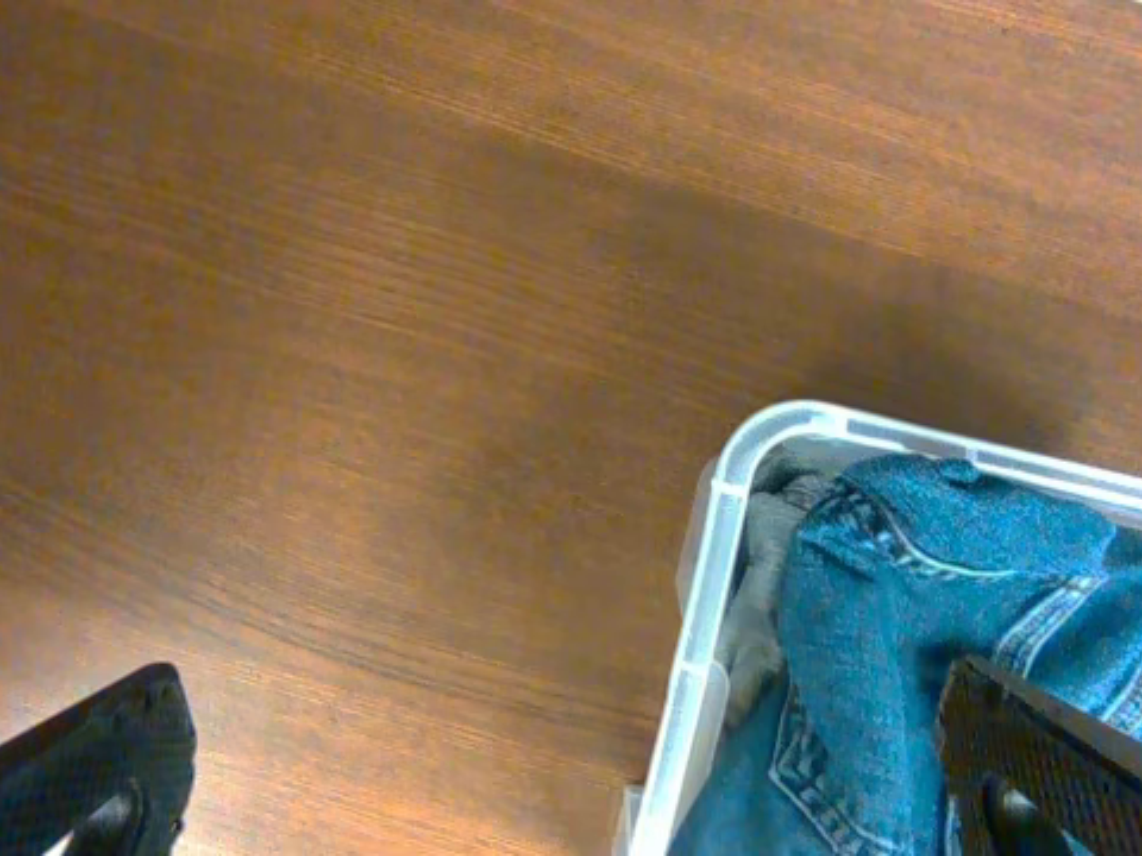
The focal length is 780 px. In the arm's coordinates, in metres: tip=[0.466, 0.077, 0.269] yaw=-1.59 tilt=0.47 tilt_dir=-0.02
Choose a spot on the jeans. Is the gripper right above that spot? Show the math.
Jeans: at (952, 567)
Going straight down, the gripper lands at: (566, 506)
Gap right in the picture ≈ 0.123 m
Gap up in the picture ≈ -0.007 m
Picture right, in the arm's axes = (cos(yaw), sin(yaw)) = (cos(-1.59), sin(-1.59)) = (-0.019, -1.000)
Picture up, in the arm's axes = (-sin(yaw), cos(yaw)) = (1.000, -0.019)
Move = gap right × picture right + gap up × picture up = 0.123 × (-0.019, -1.000) + (-0.007) × (1.000, -0.019) = (-0.009, -0.123) m
Goal = tip + move = (0.466, 0.077) + (-0.009, -0.123) = (0.457, -0.046) m
Distance to move = √((-0.009)² + (-0.123)²) = 0.123 m
Lined up (within 0.02 m)? 0.123 ≥ 0.02, so no
